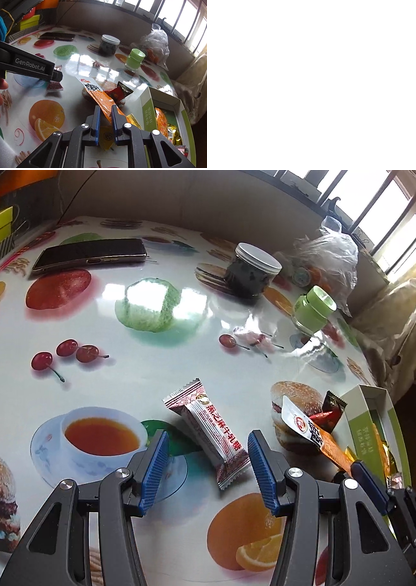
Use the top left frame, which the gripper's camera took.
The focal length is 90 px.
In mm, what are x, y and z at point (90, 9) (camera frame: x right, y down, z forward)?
(-86, -474, 437)

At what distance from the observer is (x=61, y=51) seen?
0.854 feet

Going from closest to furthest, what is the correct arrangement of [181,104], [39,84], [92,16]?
[39,84] < [181,104] < [92,16]

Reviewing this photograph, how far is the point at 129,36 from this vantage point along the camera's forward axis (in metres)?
0.499

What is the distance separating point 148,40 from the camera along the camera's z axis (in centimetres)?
38.0

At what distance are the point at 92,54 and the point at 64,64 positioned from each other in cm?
11.4

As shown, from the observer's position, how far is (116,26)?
0.482m

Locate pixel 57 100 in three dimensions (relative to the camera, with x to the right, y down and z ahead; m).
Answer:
(-0.082, 0.030, 0.147)

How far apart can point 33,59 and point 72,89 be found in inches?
4.67

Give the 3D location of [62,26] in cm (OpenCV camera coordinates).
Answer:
(-28.1, -39.2, 48.4)

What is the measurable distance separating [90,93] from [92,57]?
17.9 centimetres

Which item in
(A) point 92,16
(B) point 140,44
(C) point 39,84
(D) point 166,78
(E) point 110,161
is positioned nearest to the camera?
(E) point 110,161

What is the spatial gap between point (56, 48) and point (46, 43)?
72 millimetres

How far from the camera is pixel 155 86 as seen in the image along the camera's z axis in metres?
0.280

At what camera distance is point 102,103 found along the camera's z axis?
0.128 metres

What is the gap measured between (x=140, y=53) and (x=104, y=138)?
0.902 ft

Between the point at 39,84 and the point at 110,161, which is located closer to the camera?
the point at 110,161

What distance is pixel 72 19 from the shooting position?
18.85 inches

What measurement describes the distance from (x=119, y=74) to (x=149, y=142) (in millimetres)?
219

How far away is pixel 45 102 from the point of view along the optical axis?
13.6cm

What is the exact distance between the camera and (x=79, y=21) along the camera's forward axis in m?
0.486

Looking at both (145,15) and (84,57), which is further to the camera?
(145,15)

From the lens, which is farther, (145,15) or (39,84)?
(145,15)
